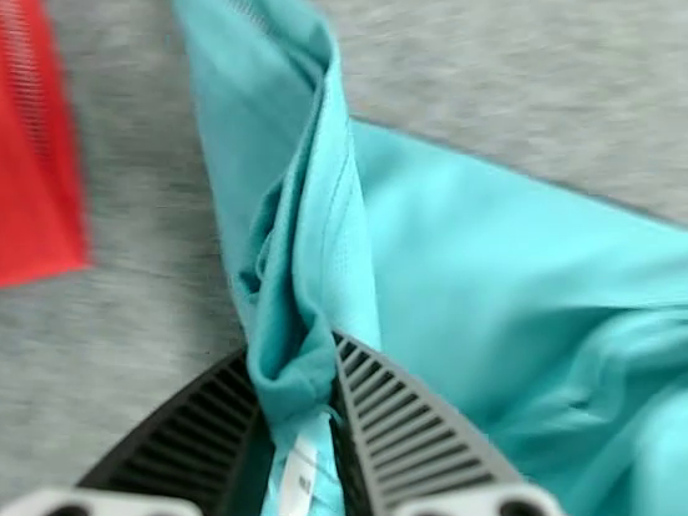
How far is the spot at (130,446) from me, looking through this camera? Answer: about 8.7 cm
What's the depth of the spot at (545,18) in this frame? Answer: about 21.8 cm
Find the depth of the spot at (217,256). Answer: about 20.1 cm
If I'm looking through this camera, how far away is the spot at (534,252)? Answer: about 20.0 cm
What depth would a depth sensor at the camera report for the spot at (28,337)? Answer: about 18.9 cm
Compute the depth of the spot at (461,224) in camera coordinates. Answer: about 20.2 cm
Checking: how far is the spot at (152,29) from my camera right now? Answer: about 19.9 cm
